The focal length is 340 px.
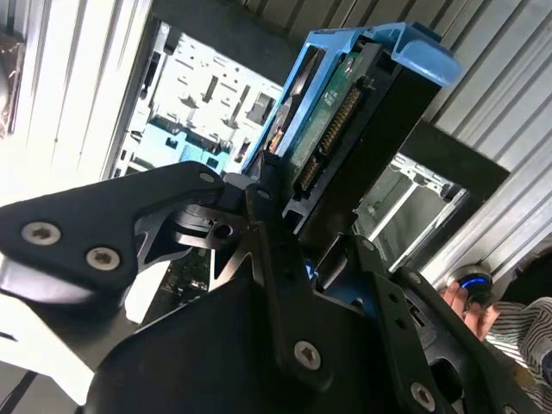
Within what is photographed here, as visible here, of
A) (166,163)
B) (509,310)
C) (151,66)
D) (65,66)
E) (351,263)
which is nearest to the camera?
(351,263)

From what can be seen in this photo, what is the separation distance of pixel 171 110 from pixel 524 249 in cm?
61.6

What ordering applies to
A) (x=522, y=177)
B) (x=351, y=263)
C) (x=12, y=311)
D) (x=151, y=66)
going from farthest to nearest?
(x=522, y=177), (x=151, y=66), (x=351, y=263), (x=12, y=311)

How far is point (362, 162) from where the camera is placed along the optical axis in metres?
0.12

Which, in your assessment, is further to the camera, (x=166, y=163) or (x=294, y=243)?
(x=166, y=163)

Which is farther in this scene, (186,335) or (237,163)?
(237,163)

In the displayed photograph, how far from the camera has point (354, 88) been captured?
11.4 cm

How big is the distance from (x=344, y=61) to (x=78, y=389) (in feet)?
0.44

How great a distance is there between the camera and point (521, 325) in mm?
860

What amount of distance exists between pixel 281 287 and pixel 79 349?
41mm

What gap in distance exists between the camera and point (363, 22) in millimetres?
425

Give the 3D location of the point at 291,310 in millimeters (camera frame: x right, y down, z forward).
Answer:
(4, 22, 72)

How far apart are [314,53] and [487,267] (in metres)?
0.59

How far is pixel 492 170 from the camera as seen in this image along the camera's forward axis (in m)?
0.33

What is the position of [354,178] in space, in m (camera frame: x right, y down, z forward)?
(0.028, -0.009, 0.121)

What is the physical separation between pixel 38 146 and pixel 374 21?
1.686ft

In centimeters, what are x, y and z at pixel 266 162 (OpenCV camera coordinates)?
(-0.4, -1.9, 15.1)

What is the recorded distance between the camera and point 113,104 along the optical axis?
1.586 ft

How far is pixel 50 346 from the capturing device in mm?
63

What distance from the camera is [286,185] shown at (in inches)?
5.36

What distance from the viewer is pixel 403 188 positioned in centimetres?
50.1

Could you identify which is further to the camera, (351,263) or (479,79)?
(479,79)

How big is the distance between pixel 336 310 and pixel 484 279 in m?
0.62
